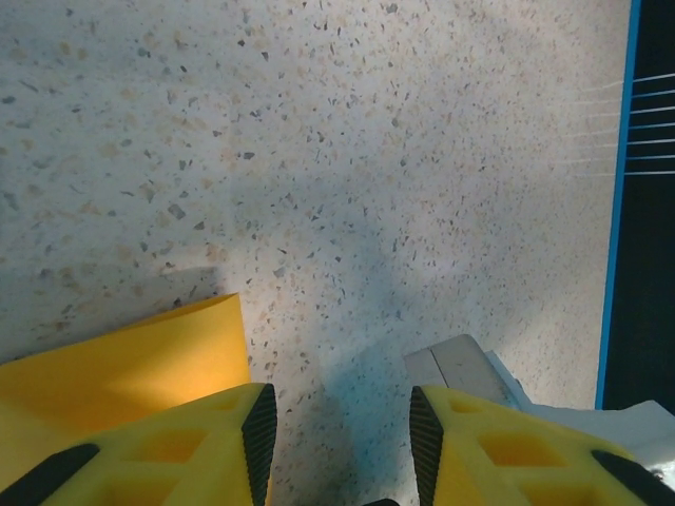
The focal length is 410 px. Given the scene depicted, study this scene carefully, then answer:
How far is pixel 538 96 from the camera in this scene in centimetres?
27.7

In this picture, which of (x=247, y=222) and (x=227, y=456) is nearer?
(x=227, y=456)

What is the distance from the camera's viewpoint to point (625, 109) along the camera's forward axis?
0.48 meters

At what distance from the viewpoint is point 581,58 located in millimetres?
332

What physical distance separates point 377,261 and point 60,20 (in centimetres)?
12.7

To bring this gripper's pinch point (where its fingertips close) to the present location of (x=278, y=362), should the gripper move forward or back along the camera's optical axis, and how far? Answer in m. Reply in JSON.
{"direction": "forward", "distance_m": 0.049}

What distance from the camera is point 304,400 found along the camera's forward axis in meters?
0.15

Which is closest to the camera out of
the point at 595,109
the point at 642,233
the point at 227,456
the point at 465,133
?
the point at 227,456

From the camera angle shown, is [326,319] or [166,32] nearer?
[166,32]

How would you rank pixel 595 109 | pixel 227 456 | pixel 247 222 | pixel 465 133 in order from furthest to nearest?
pixel 595 109, pixel 465 133, pixel 247 222, pixel 227 456

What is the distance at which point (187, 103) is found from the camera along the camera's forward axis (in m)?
0.11

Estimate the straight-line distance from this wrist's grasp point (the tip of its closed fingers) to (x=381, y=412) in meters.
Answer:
0.10

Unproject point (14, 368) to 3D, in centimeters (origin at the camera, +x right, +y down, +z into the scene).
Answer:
(-6.8, 2.4, 8.5)

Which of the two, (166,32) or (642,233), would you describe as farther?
(642,233)

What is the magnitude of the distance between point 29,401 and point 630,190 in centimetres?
61.4

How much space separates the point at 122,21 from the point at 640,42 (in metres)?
0.60

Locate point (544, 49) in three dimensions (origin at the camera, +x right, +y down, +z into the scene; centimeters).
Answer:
(14.2, -13.9, 27.8)

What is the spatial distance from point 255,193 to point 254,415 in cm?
7.3

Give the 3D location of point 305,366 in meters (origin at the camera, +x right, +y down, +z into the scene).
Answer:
(-0.012, 0.042, 0.151)

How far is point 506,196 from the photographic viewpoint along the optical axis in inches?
10.11

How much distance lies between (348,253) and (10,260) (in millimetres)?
105

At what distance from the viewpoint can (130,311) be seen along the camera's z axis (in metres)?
0.10

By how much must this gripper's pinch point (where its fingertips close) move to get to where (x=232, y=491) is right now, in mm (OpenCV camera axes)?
(-17, 2, -31)

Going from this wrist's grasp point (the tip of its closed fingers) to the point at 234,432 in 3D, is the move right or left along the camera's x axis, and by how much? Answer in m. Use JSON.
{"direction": "left", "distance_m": 0.018}

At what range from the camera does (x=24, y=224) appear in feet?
0.29

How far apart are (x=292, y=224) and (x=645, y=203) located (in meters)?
0.54

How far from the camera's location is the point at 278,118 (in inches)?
5.17
